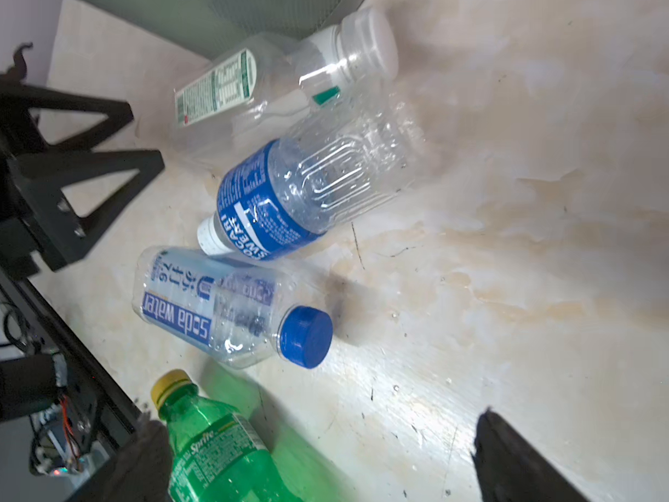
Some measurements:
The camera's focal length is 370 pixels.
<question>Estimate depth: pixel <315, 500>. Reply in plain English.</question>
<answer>Approximately 256 mm.</answer>
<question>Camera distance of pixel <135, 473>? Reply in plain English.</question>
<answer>81 mm from the camera.</answer>
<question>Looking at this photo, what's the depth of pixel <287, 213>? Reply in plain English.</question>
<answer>203 mm, roughly.</answer>
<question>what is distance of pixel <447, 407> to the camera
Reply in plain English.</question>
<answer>I'd say 210 mm.</answer>
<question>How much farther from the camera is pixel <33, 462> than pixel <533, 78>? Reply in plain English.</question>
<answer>Pixel <33, 462> is farther by 265 mm.</answer>
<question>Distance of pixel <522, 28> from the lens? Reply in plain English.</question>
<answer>Estimated at 190 mm.</answer>
